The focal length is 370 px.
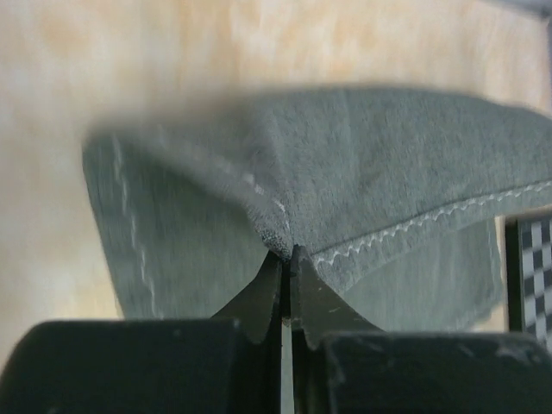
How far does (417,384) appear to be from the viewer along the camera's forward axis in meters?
0.03

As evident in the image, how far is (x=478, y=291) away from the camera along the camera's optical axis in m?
0.49

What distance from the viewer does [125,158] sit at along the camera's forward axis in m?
0.24

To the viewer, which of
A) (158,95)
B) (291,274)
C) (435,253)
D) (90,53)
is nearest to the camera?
(291,274)

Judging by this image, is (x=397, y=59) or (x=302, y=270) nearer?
(x=302, y=270)

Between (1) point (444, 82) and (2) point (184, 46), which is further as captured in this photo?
(1) point (444, 82)

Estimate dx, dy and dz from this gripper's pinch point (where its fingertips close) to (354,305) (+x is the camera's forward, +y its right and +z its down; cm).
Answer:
(20.7, 7.1, 7.6)

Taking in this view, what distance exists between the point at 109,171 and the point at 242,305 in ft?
0.61

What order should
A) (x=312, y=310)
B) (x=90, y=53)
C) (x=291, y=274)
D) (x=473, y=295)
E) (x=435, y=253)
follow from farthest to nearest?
(x=473, y=295), (x=435, y=253), (x=90, y=53), (x=291, y=274), (x=312, y=310)

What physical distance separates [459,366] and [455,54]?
53.3 cm

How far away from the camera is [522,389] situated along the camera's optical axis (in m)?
0.03

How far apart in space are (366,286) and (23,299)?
279 millimetres

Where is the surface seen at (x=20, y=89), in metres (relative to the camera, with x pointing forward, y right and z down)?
(0.214, -0.145, -0.067)

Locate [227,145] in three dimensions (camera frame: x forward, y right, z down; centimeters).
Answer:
(26.6, -3.4, -4.4)

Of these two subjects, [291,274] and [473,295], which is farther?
[473,295]

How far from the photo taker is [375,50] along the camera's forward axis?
0.38 metres

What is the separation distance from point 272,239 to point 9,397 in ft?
0.36

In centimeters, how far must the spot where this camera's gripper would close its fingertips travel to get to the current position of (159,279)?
14.1

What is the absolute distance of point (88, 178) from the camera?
23.1 cm

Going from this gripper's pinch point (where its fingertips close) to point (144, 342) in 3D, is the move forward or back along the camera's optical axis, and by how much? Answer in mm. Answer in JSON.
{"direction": "back", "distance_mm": 116}

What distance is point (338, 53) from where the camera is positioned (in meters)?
0.35

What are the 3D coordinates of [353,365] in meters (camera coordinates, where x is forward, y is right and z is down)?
(0.031, 0.007, 0.013)

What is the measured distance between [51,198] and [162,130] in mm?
80

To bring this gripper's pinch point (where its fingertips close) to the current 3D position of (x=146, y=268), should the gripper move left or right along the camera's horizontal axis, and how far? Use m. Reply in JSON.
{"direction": "left", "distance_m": 0.092}

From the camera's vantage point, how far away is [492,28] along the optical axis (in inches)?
20.77

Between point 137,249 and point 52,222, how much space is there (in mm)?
52

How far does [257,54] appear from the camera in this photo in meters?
0.30
